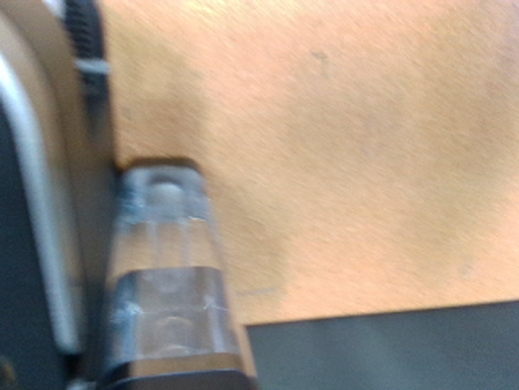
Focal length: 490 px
> what is distance of the machine located at 374,349 to the camera
A: 82cm B: 57cm C: 166cm D: 116cm
B
> Can you tell how far pixel 462,250 is from the camera?
A: 143cm B: 40cm C: 61cm D: 94cm
C
> What is the distance between the camera and pixel 440,93?
A: 25cm B: 52cm
B
